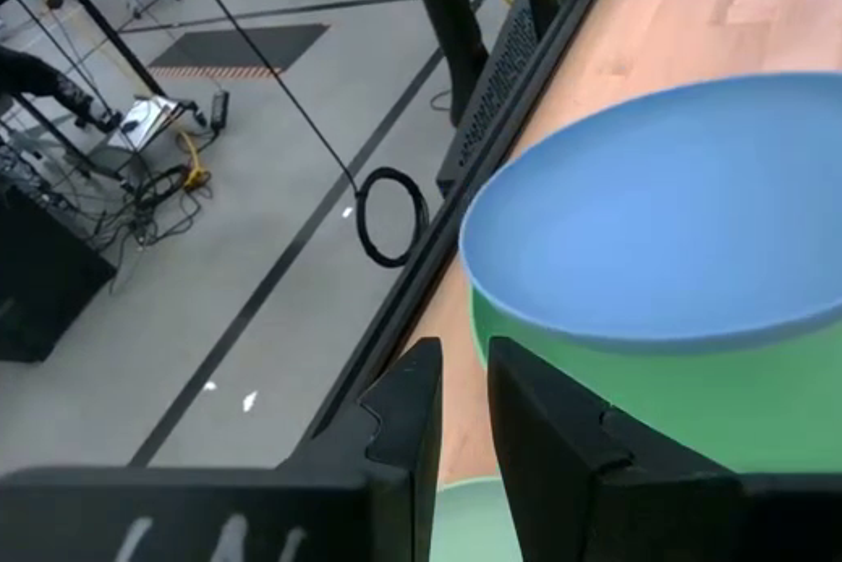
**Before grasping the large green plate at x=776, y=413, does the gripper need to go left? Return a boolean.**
false

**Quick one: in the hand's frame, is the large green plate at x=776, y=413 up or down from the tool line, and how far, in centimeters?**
down 7.9 centimeters

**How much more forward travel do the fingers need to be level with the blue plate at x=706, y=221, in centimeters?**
13.4 centimeters

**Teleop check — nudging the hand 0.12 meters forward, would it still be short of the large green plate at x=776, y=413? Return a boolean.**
false

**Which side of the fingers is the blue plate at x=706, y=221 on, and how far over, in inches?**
right 4.7 inches

